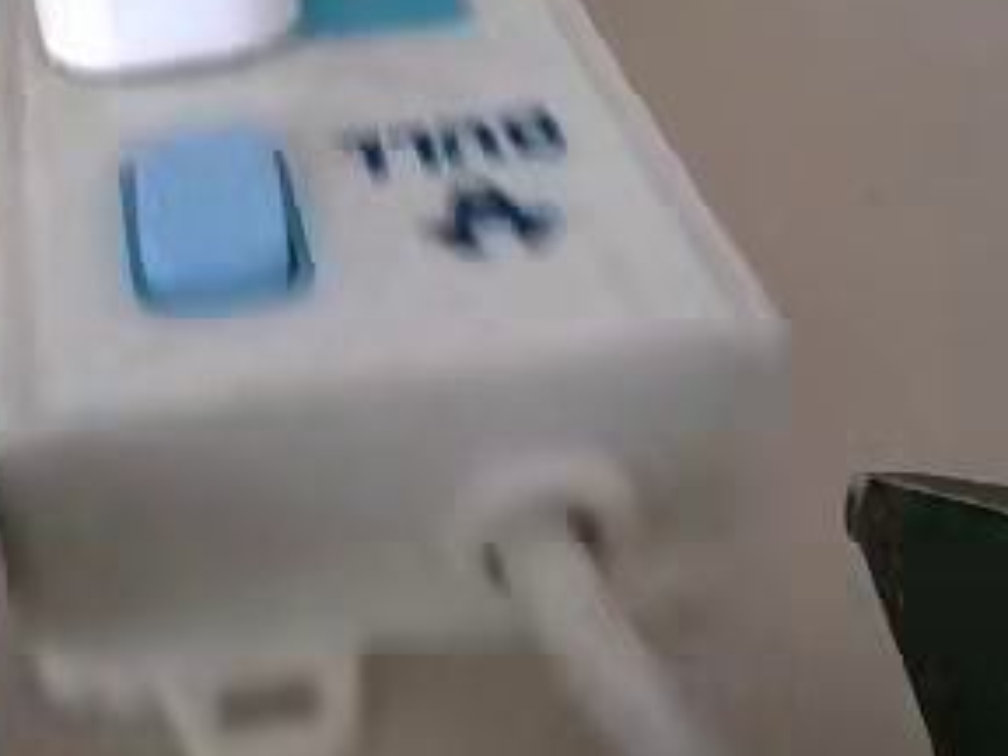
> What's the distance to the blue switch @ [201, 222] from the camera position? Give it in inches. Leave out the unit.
4.0
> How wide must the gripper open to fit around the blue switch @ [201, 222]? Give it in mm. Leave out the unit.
14
